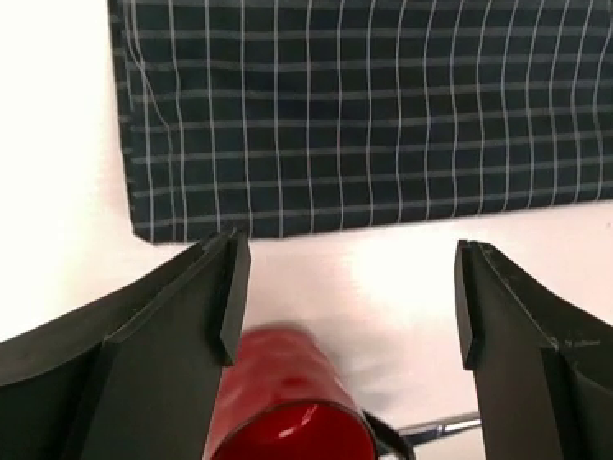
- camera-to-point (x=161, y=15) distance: 31.3 cm
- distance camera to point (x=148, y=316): 10.0 cm
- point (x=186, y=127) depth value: 33.7 cm
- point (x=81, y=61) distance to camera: 32.4 cm
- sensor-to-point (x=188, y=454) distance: 12.1 cm
